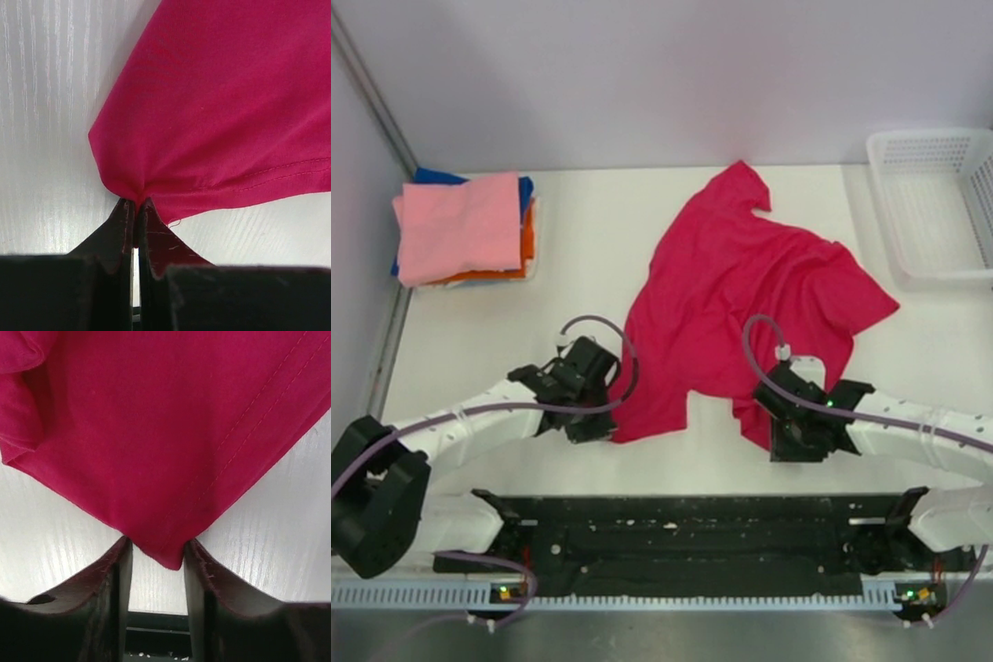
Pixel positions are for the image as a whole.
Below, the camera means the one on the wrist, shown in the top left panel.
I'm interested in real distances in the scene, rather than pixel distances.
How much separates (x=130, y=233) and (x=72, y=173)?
0.054 meters

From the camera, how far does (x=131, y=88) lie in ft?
0.390

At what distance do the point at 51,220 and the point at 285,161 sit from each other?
12.6 centimetres

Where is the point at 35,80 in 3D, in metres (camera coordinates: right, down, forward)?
(-0.049, -0.032, 0.108)

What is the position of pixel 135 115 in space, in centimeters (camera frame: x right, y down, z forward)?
(-1.3, -2.1, 12.4)

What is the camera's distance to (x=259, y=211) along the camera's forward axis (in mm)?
188

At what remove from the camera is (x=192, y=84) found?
0.125 meters

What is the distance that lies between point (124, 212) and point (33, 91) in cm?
5.9

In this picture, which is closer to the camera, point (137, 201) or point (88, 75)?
point (88, 75)

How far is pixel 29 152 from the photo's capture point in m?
0.123

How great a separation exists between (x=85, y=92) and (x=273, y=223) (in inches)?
5.76

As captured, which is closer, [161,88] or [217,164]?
[161,88]

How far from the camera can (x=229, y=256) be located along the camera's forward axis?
0.204 m

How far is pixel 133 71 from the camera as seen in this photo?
0.381ft

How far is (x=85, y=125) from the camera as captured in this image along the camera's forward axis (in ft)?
0.408

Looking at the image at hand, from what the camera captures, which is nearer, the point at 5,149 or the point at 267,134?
the point at 5,149

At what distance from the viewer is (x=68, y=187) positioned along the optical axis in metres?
0.138
